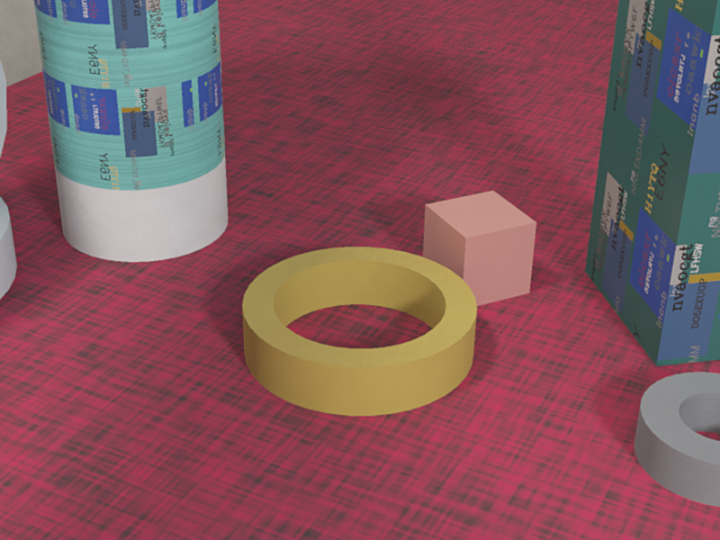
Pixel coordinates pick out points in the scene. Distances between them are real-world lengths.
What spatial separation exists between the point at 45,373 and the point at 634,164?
0.27 m

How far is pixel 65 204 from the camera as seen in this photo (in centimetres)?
58.9

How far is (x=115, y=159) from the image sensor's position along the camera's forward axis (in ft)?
1.83

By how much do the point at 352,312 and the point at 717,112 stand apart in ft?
0.62

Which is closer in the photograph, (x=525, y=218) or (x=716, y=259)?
(x=716, y=259)

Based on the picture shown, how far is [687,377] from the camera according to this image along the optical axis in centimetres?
46.7

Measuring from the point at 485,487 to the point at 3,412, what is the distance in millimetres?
198

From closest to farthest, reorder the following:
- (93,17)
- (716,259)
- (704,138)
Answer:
(704,138) < (716,259) < (93,17)

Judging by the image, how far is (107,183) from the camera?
22.20 inches

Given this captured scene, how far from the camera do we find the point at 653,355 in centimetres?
50.8

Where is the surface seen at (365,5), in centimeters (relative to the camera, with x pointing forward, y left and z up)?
(98.5, -0.5, 22.6)

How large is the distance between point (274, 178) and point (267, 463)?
0.26 metres

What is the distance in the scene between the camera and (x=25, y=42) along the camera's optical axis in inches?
106.51

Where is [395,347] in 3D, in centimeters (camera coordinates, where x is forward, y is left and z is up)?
(47.4, -1.5, -3.2)

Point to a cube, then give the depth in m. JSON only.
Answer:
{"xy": [481, 244], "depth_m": 0.535}

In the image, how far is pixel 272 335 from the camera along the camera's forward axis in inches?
18.95

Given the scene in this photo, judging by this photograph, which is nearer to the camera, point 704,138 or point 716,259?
point 704,138

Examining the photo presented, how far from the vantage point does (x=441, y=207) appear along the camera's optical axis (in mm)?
556
